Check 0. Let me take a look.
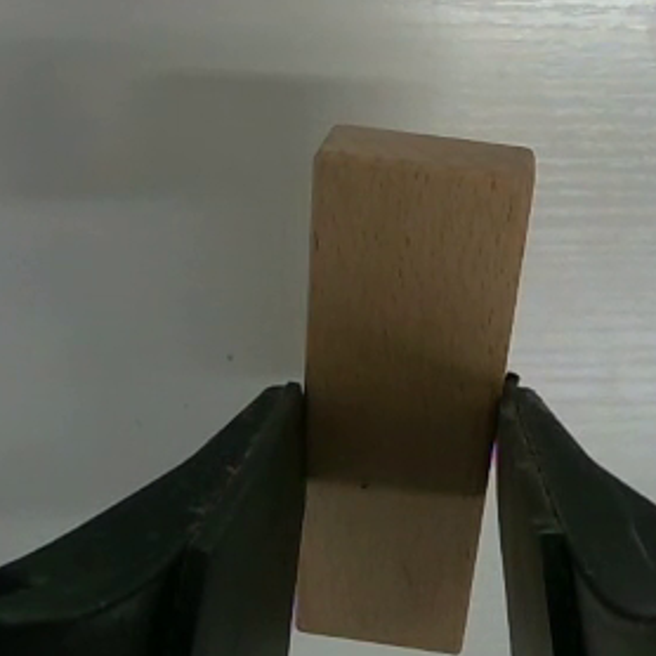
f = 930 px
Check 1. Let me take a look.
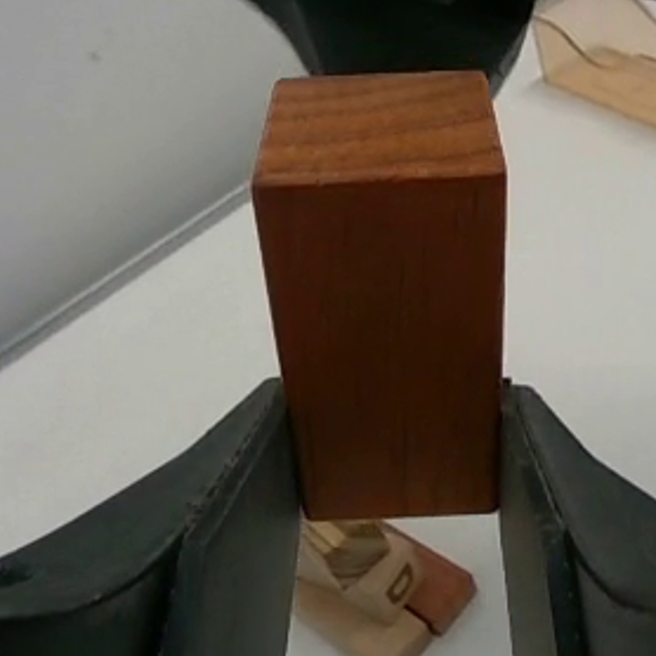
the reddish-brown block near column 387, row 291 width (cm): 3
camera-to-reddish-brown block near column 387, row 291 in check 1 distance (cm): 12
